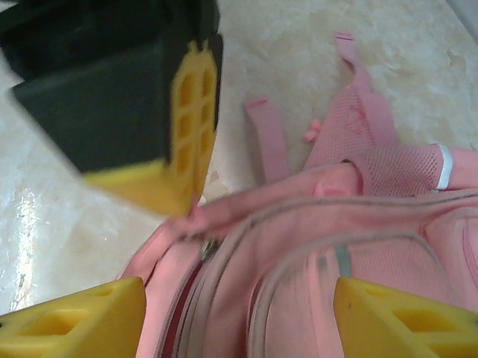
Query: Given the gripper's current pointing direction, how far ahead of the fingertips is the pink strap at (263, 115) in millimeters? Tell me briefly.
Result: 242 mm more.
Query: How far the fingers are from the bag at (364, 205) in millimeters? Tell me briefly.
Result: Around 122 mm to the bag at (364, 205).
Query: aligned with the pink strap at (263, 115) within 10 mm? True or false?
Result: false
